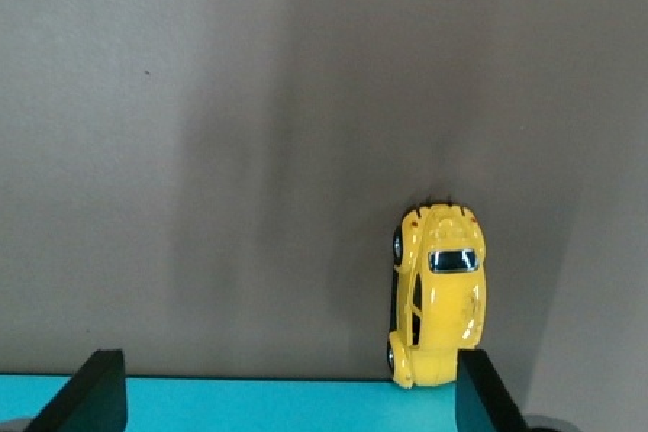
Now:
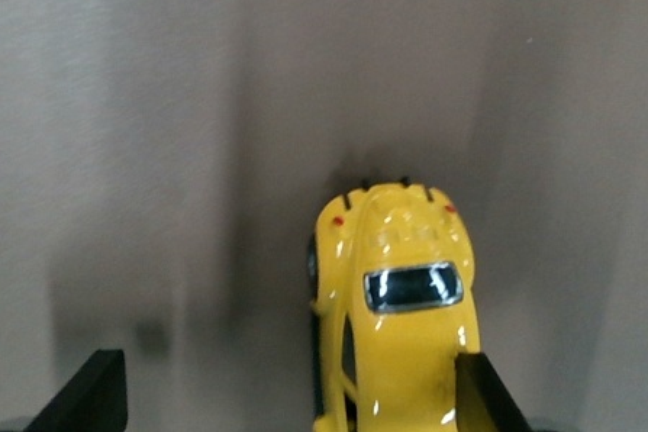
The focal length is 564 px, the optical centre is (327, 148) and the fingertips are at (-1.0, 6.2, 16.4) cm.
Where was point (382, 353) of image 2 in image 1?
[435, 294]
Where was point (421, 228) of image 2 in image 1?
[458, 230]
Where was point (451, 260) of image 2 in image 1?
[473, 248]
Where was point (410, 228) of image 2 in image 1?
[452, 229]
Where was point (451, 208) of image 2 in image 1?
[474, 219]
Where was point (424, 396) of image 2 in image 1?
[456, 316]
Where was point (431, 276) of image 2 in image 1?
[462, 255]
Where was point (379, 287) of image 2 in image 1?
[434, 260]
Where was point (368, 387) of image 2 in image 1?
[427, 311]
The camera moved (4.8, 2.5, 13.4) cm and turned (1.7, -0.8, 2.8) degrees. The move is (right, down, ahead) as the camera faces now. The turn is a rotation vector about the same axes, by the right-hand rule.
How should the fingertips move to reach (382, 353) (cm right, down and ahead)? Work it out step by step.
Same point in image 1: (435, 294)
Lens distortion: small
Without the rotation = (435, 294) rotated by (-1.7, 0.8, -2.8) degrees = (452, 307)
Disparity in x = 452 − 382 = 70 px
Pixels from centre = 452 − 327 = 125 px
Depth = (focal length × move right − pixels from centre × move ahead) / disparity = (564 × 4.8 − 125 × 13.4) / 70 = (2707.2 − 1675) / 70 = 1032.2 / 70 = 14.7 cm
Right of the camera = (x − centre x) × depth / focal length = (382 − 327) × 14.7 / 564 = 1.4 cm
Down from the camera = (y − centre y) × depth / focal length = (353 − 148) × 14.7 / 564 = 5.3 cm
Offset = (right, down, depth) − fingertips = (1.4, 5.3, 14.7) − (-1.0, 6.2, 16.4) = (2.4, -0.9, -1.7) cm
Between the fingers? maybe
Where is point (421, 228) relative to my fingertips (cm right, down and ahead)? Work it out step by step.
Same point in image 1: (458, 230)
Lens distortion: small
Without the rotation = (458, 230) rotated by (-1.7, 0.8, -2.8) degrees = (471, 241)
Disparity in x = 471 − 421 = 50 px
Pixels from centre = 471 − 327 = 144 px
Depth = (focal length × move right − pixels from centre × move ahead) / disparity = (564 × 4.8 − 144 × 13.4) / 50 = (2707.2 − 1929.6) / 50 = 777.6 / 50 = 15.6 cm
Right of the camera = (x − centre x) × depth / focal length = (421 − 327) × 15.6 / 564 = 2.6 cm
Down from the camera = (y − centre y) × depth / focal length = (228 − 148) × 15.6 / 564 = 2.2 cm
Offset = (right, down, depth) − fingertips = (2.6, 2.2, 15.6) − (-1.0, 6.2, 16.4) = (3.6, -4.0, -0.8) cm
Between the fingers? no
